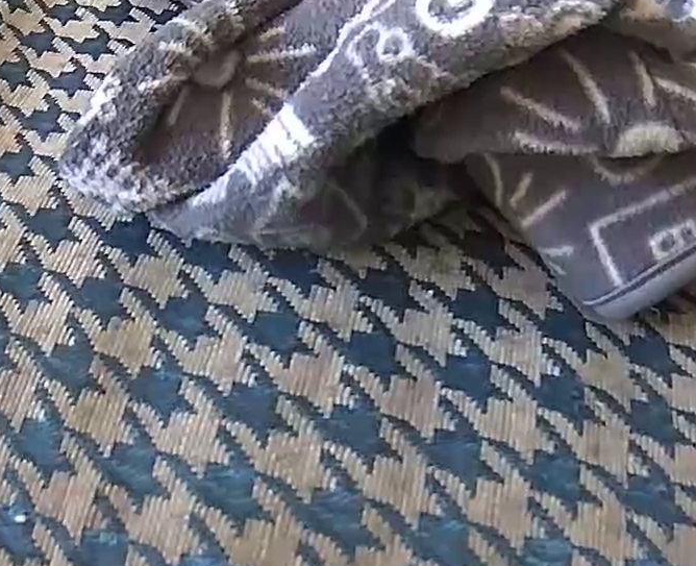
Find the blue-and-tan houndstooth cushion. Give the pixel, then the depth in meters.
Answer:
(271, 463), 0.174 meters

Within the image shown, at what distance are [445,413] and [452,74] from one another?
0.080 m

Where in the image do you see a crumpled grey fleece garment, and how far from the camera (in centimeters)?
(479, 15), 14.3 centimeters

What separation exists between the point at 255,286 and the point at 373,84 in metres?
0.073

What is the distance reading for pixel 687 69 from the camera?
6.23 inches

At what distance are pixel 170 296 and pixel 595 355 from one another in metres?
0.114

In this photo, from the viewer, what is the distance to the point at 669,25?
0.150 m

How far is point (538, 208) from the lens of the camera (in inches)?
7.74

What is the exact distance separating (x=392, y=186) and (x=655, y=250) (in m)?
0.073

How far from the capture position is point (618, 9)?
141mm

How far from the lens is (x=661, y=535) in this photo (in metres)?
0.167

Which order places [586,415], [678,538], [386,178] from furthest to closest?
[386,178] → [586,415] → [678,538]

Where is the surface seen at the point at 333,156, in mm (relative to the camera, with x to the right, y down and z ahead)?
(-3, -27, 168)

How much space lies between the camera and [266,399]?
0.605ft

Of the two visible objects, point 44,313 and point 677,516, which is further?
point 44,313

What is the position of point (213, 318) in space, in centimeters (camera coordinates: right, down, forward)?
(-3.5, 0.9, 20.0)

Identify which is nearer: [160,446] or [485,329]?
[160,446]

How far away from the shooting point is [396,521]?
16.7cm

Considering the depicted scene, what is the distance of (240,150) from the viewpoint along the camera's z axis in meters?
0.192
